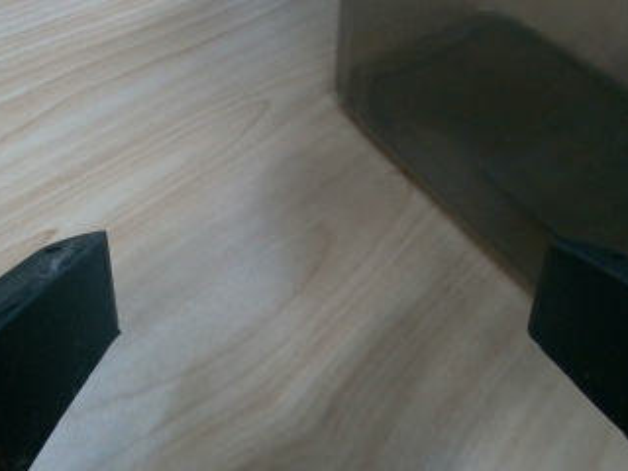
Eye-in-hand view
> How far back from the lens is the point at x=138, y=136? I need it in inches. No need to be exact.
The camera is 6 in from the point at x=138, y=136.
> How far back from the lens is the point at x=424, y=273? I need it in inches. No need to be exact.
The camera is 6 in from the point at x=424, y=273.
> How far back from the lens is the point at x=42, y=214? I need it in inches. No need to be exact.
The camera is 6 in from the point at x=42, y=214.
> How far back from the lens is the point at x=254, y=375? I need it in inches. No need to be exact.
The camera is 5 in from the point at x=254, y=375.
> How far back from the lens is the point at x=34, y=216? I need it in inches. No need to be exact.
The camera is 6 in from the point at x=34, y=216.
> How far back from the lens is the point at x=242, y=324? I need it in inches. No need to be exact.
The camera is 5 in from the point at x=242, y=324.
